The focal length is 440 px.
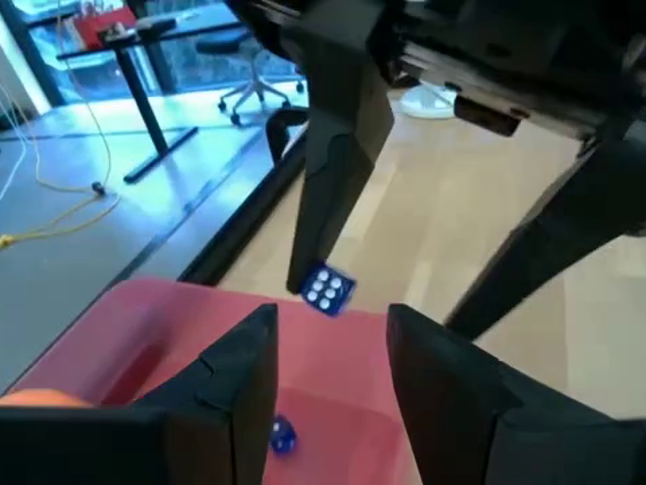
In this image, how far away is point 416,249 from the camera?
0.34m

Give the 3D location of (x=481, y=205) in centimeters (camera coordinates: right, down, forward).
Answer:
(12.9, -3.0, 36.8)

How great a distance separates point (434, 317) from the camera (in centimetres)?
28.1

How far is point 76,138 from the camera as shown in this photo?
11.878ft

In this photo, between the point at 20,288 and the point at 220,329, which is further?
the point at 20,288

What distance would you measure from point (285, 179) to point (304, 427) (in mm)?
265

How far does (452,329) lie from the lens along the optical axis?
12.0 centimetres

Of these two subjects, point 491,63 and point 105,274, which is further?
point 105,274

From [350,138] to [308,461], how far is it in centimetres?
16.3

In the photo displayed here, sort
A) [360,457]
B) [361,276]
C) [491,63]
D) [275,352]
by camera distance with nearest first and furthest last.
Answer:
1. [275,352]
2. [491,63]
3. [360,457]
4. [361,276]

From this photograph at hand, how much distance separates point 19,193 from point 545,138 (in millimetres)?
3419

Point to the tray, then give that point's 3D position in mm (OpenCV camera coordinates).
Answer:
[163,330], at (-100, 55, 264)

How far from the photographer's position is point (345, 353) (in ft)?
0.87

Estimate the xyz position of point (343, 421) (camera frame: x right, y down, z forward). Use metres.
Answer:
(0.011, 0.094, 0.231)

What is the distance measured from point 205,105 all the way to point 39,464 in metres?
3.66

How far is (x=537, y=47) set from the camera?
0.12 meters

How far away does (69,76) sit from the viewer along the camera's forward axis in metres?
3.58

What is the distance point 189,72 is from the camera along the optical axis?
3344 millimetres
